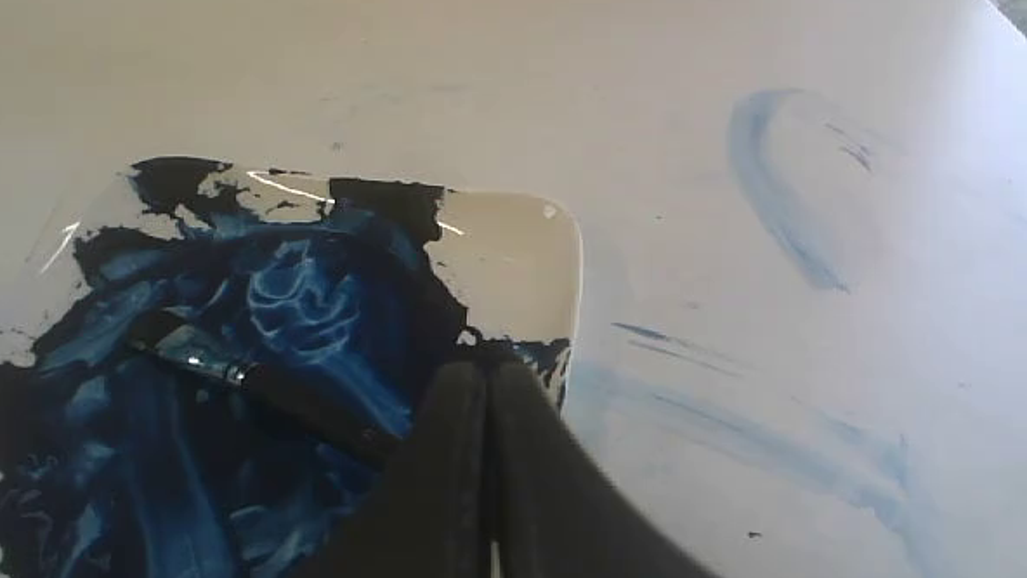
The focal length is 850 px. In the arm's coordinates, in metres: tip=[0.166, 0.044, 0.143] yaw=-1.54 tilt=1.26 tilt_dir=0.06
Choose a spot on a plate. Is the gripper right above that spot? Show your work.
Plate: pixel (557, 278)
Spot straight below the gripper: below the picture
Gap right in the picture ≈ 0.024 m
Gap up in the picture ≈ 0.170 m
Picture right, in the arm's axes = (cos(yaw), sin(yaw)) = (cos(-1.54), sin(-1.54)) = (0.031, -1.000)
Picture up, in the arm's axes = (-sin(yaw), cos(yaw)) = (1.000, 0.031)
Move = gap right × picture right + gap up × picture up = 0.024 × (0.031, -1.000) + 0.170 × (1.000, 0.031) = (0.171, -0.019) m
Goal = tip + move = (0.166, 0.044) + (0.171, -0.019) = (0.337, 0.025) m
Distance to move = √(0.171² + (-0.019)²) = 0.172 m
Lined up (within 0.02 m)? 0.172 ≥ 0.02, so no
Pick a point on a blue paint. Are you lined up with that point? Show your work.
Blue paint: pixel (127, 502)
Spot straight below the gripper: below the picture
Gap right in the picture ≈ -0.127 m
Gap up in the picture ≈ 0.092 m
Picture right, in the arm's axes = (cos(yaw), sin(yaw)) = (cos(-1.54), sin(-1.54)) = (0.031, -1.000)
Picture up, in the arm's axes = (-sin(yaw), cos(yaw)) = (1.000, 0.031)
Move = gap right × picture right + gap up × picture up = -0.127 × (0.031, -1.000) + 0.092 × (1.000, 0.031) = (0.088, 0.130) m
Goal = tip + move = (0.166, 0.044) + (0.088, 0.130) = (0.254, 0.174) m
Distance to move = √(0.088² + 0.130²) = 0.157 m
Lined up (within 0.02 m)? 0.157 ≥ 0.02, so no
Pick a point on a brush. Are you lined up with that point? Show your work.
Brush: pixel (273, 382)
Spot straight below the gripper: below the picture
Gap right in the picture ≈ -0.084 m
Gap up in the picture ≈ 0.134 m
Picture right, in the arm's axes = (cos(yaw), sin(yaw)) = (cos(-1.54), sin(-1.54)) = (0.031, -1.000)
Picture up, in the arm's axes = (-sin(yaw), cos(yaw)) = (1.000, 0.031)
Move = gap right × picture right + gap up × picture up = -0.084 × (0.031, -1.000) + 0.134 × (1.000, 0.031) = (0.131, 0.088) m
Goal = tip + move = (0.166, 0.044) + (0.131, 0.088) = (0.297, 0.132) m
Distance to move = √(0.131² + 0.088²) = 0.158 m
Lined up (within 0.02 m)? 0.158 ≥ 0.02, so no
